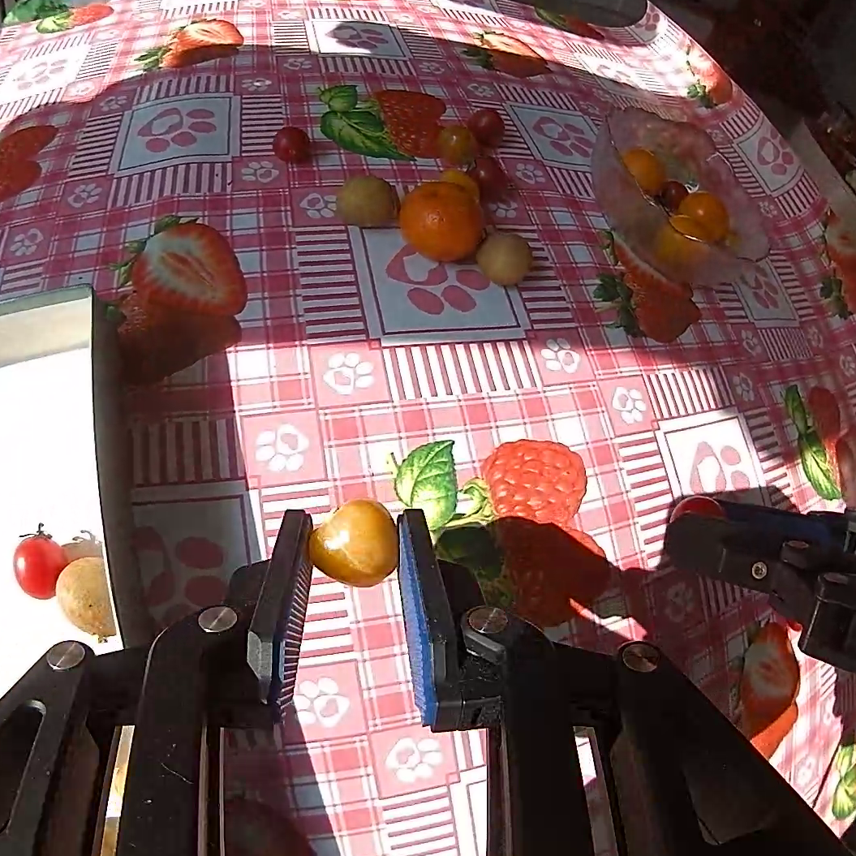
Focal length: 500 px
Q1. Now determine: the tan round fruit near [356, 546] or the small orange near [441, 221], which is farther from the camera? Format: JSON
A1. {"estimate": "small orange"}

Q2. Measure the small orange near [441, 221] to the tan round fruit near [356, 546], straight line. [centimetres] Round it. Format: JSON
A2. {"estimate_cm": 15}

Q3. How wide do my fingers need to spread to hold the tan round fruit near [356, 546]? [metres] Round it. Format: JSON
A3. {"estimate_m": 0.02}

